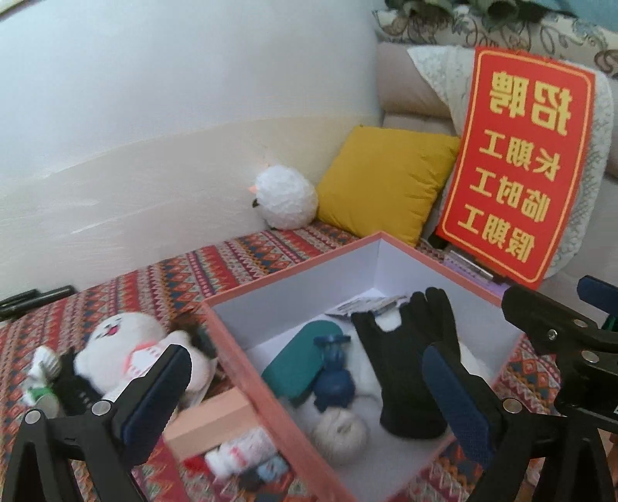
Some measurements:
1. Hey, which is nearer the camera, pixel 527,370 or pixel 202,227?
pixel 527,370
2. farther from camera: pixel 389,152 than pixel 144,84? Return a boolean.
true
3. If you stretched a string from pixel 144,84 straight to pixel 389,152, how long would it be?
0.676 meters
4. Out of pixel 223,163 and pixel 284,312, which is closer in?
pixel 284,312
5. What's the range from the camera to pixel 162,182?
0.616 meters
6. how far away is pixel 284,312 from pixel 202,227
0.445 meters
